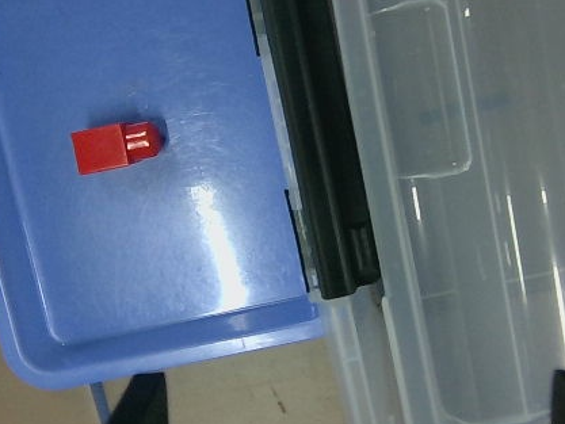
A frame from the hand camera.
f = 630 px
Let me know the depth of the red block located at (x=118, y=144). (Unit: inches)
Close to 17.5 inches.
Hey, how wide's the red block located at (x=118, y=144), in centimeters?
roughly 3.1 centimeters
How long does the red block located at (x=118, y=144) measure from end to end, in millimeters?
I'd put the red block located at (x=118, y=144) at 61 millimeters.
